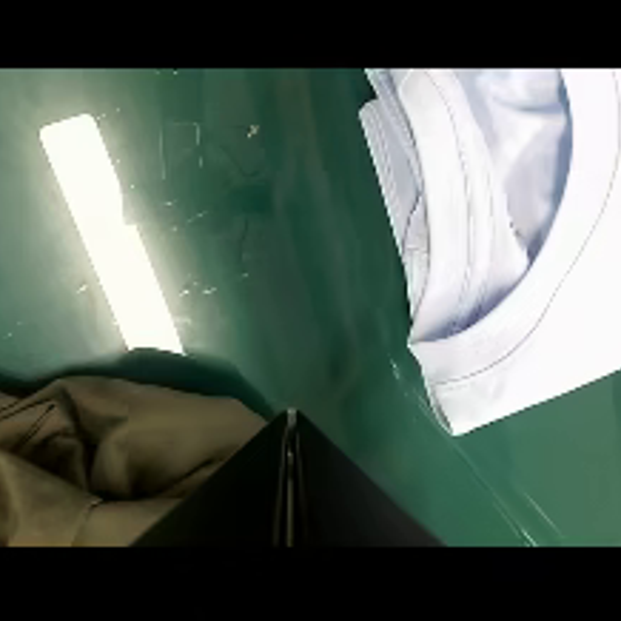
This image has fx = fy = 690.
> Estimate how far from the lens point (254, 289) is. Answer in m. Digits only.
0.375
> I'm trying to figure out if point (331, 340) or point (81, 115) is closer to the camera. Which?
point (81, 115)
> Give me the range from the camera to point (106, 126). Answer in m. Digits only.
0.341
